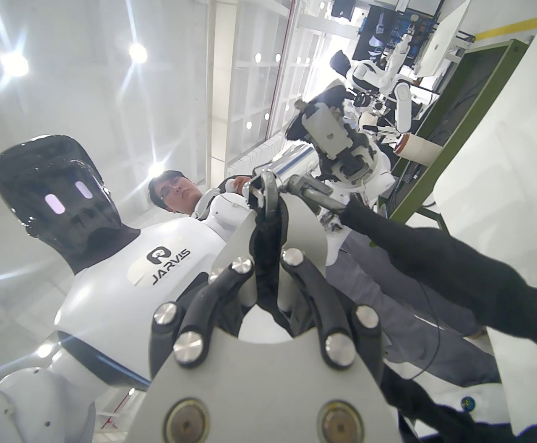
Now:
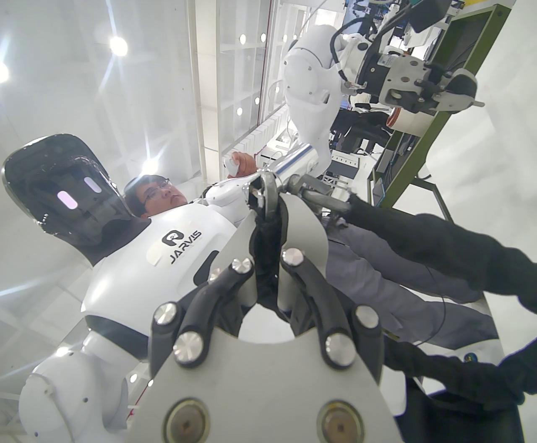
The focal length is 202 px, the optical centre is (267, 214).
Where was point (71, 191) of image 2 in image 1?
[60, 195]
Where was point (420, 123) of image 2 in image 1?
[428, 152]
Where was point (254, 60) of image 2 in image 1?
[267, 78]
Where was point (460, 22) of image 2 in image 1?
[473, 55]
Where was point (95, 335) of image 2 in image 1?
[65, 353]
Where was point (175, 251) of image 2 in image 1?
[159, 271]
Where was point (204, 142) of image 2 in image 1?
[211, 152]
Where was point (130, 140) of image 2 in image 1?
[139, 144]
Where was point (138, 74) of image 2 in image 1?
[154, 82]
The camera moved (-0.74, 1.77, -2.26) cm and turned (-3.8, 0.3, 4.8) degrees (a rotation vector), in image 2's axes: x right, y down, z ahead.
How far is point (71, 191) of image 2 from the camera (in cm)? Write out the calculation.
Same point in image 1: (60, 195)
Lens distortion: too large to triangulate
Estimated depth ≈ 35.2 cm
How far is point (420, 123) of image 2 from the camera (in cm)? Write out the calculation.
Same point in image 1: (428, 152)
Lens distortion: too large to triangulate
Estimated depth ≈ 63.5 cm
